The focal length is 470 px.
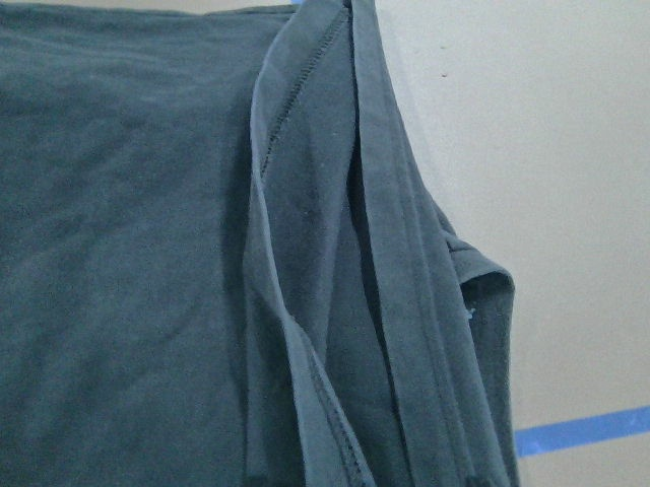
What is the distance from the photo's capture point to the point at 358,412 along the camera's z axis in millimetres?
170

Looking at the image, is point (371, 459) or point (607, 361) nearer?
point (371, 459)

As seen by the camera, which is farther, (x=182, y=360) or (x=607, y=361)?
(x=607, y=361)

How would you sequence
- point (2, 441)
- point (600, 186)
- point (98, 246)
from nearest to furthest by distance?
point (2, 441) < point (98, 246) < point (600, 186)

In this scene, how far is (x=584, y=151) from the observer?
255 millimetres

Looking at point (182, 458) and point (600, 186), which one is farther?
point (600, 186)

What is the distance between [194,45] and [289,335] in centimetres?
15.8

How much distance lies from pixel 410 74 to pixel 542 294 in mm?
134

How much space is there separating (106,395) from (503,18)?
293mm

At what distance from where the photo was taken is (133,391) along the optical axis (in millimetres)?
168

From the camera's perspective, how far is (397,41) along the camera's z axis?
26.5cm

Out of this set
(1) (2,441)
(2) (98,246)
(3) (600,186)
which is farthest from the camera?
(3) (600,186)

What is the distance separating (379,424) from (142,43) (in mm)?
209

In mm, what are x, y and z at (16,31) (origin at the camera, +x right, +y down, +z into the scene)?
(-149, -101, 224)

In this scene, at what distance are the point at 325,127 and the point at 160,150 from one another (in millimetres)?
75

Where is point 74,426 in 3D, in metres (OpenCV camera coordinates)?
(-0.086, 0.064, 0.161)

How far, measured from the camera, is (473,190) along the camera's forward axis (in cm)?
23.3

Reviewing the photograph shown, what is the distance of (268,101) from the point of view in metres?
0.218

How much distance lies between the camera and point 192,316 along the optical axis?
0.182 meters

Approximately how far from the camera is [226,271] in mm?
191

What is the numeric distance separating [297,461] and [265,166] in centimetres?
11.9

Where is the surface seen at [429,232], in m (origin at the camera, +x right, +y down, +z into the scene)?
(0.043, -0.004, 0.196)

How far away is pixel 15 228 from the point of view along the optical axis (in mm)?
185
